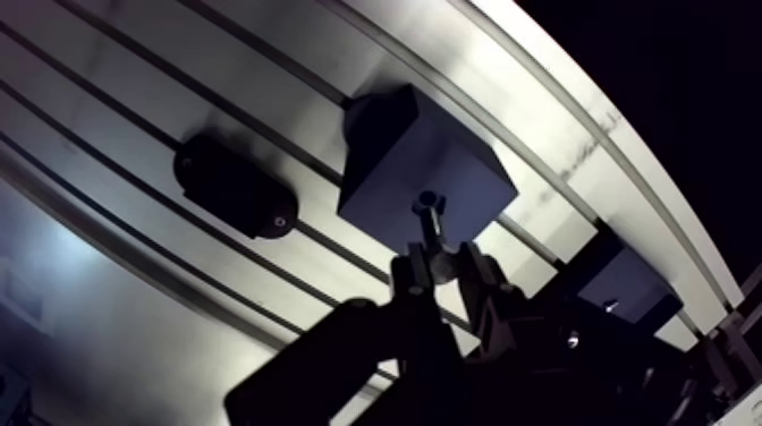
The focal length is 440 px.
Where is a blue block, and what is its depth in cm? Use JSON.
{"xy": [391, 159], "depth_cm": 22.7}
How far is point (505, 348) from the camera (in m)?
0.113
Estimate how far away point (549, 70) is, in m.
0.263
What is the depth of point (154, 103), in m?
0.286
